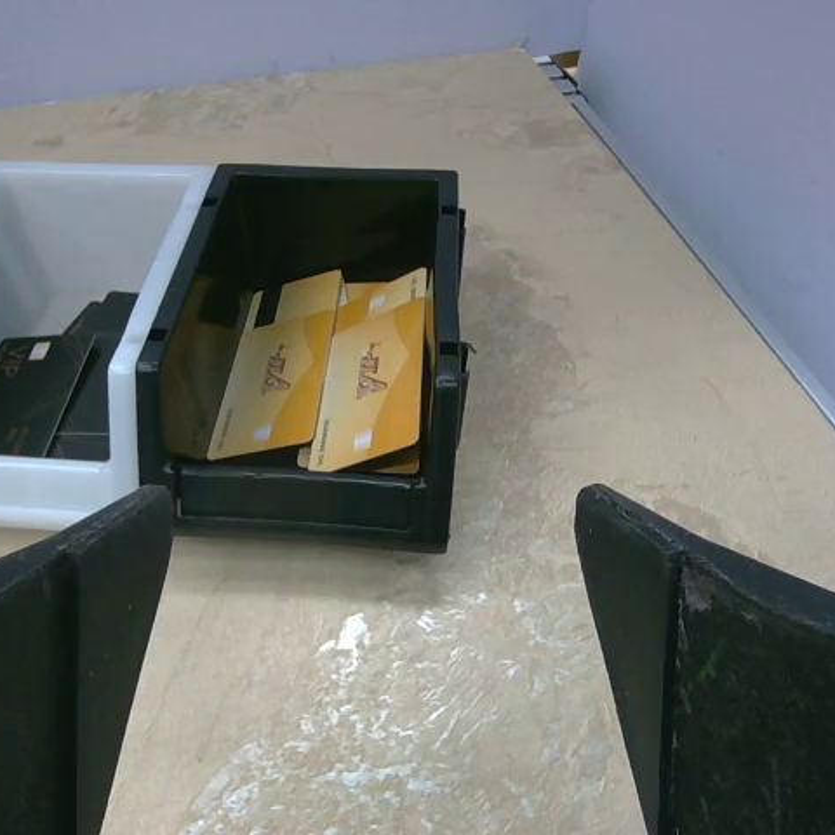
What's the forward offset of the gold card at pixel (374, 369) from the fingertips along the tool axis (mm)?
126 millimeters
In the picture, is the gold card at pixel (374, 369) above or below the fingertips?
above
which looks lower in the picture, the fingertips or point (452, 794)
point (452, 794)
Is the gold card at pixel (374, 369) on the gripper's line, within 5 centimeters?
no
